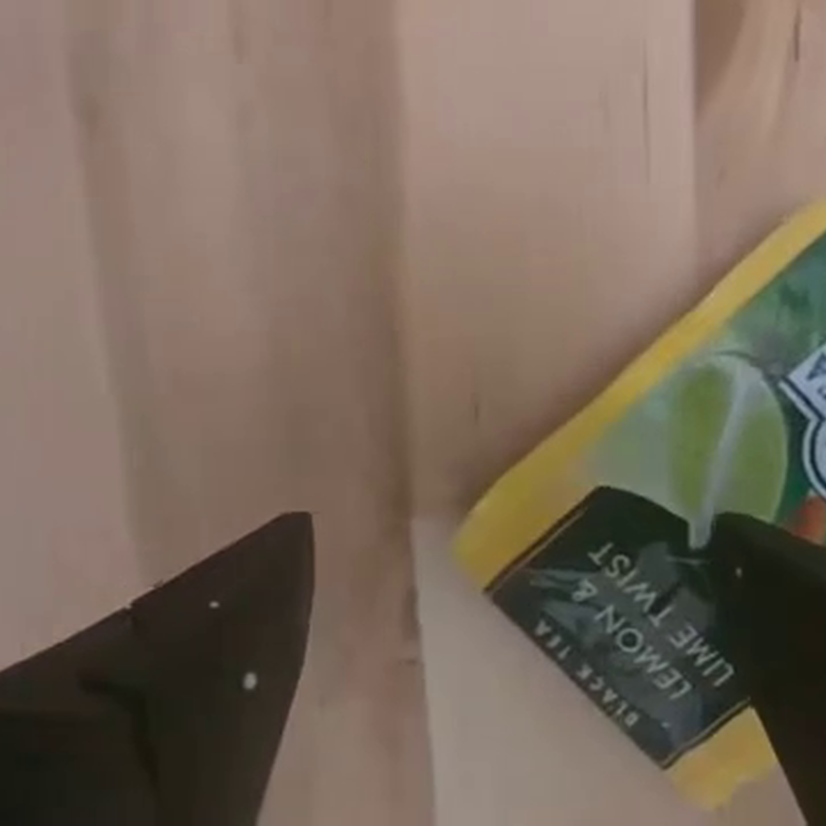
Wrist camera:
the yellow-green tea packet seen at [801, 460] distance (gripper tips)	4 cm
